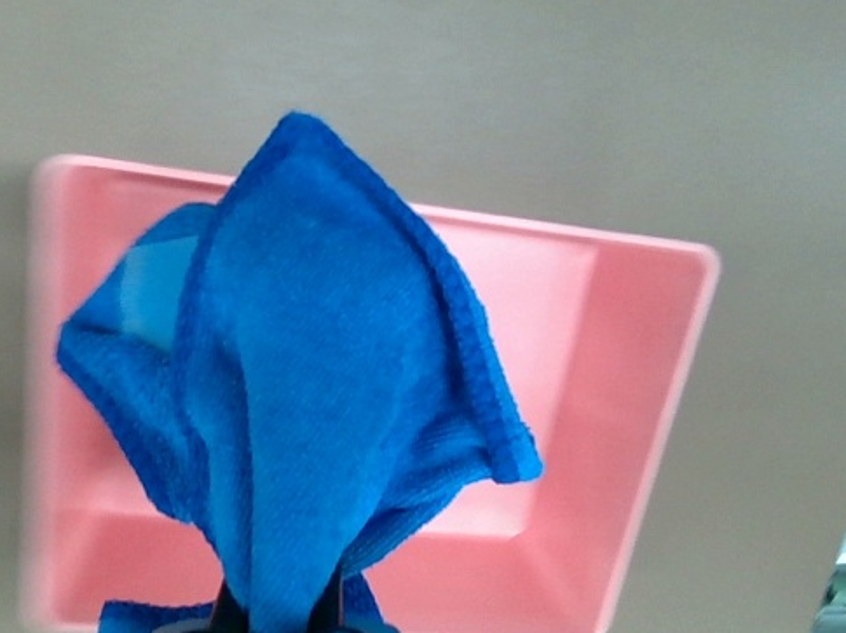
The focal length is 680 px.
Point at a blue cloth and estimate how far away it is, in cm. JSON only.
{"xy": [283, 358], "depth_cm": 15.8}
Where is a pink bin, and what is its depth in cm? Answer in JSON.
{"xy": [593, 311], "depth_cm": 42.5}
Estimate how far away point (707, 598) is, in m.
0.527
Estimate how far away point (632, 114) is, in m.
0.405
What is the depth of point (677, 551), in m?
0.510
